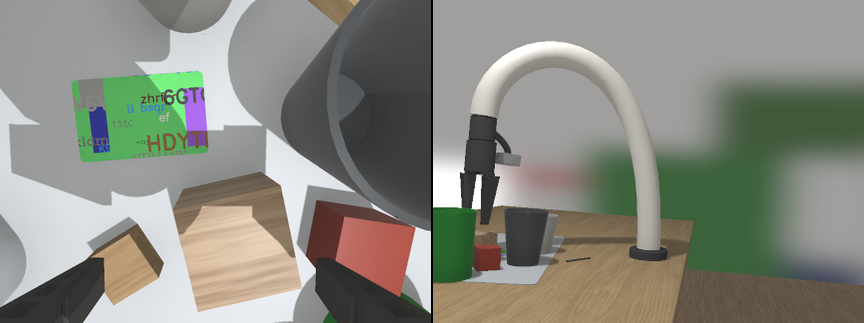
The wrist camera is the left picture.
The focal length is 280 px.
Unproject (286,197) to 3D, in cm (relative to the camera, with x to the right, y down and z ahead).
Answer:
(4.9, 2.5, 19.5)

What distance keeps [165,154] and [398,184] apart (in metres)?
0.133

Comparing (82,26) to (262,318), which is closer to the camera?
(82,26)

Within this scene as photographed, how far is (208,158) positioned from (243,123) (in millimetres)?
34

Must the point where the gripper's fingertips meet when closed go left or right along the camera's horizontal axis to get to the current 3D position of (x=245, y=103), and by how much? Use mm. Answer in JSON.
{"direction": "right", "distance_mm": 22}

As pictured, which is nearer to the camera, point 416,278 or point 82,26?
point 82,26

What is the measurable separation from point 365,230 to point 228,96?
0.115 meters

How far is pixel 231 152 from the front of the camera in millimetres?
192

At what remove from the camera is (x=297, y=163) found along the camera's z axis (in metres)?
0.193

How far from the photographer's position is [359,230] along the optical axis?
0.156 metres

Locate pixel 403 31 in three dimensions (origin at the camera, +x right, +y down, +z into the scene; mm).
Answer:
(85, -59, 127)

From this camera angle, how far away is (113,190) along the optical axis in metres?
0.192

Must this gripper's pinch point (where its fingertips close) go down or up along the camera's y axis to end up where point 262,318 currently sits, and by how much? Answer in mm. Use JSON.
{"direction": "down", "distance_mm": 65}

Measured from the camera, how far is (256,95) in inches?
7.43

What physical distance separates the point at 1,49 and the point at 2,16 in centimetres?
2.1

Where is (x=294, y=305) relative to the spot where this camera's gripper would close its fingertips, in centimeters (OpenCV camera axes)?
(5.9, 5.5, 8.2)

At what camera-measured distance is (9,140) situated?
0.617ft

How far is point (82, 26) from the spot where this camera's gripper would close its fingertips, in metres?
0.171

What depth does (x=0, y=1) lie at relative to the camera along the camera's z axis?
0.180 m

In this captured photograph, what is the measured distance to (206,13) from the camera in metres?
0.147

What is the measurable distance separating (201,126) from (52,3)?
0.122m

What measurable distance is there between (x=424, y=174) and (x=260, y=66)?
11.2 centimetres

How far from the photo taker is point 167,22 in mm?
163

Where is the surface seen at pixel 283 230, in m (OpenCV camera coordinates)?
(0.034, 0.035, 0.141)
